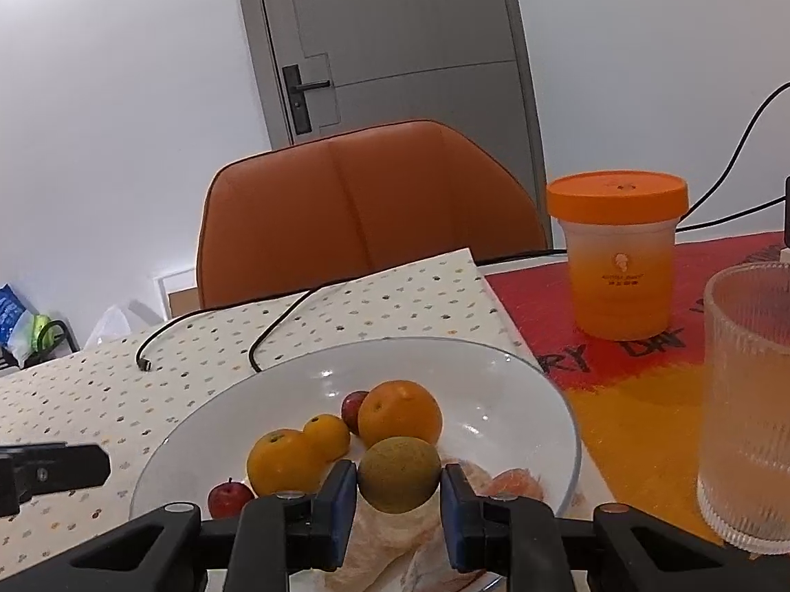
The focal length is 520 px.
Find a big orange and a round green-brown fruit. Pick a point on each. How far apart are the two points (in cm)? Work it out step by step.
Big orange: pixel (400, 411), depth ≈ 24.3 cm
Round green-brown fruit: pixel (398, 473), depth ≈ 13.1 cm
Difference across the image ≈ 0.3 cm
Depth difference = 24.3 − 13.1 = 11.2 cm
Distance = √(difference across the image² + depth difference²) = √(0.3² + 11.2²) = 11.2 cm
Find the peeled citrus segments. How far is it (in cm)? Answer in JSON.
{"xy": [381, 549], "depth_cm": 19.6}
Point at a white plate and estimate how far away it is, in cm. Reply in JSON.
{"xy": [525, 378], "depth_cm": 24.9}
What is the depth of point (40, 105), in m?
1.379
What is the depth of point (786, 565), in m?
0.153
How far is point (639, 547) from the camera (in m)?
0.073
